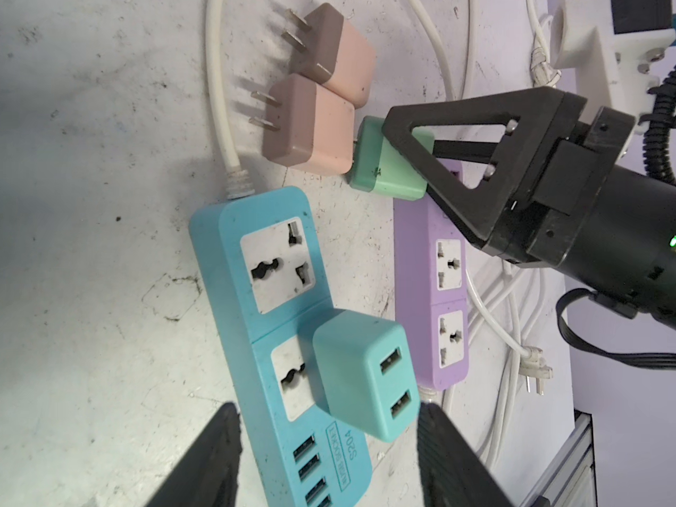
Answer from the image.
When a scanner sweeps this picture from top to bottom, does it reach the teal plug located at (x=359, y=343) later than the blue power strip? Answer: no
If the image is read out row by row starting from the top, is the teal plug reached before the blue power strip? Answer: yes
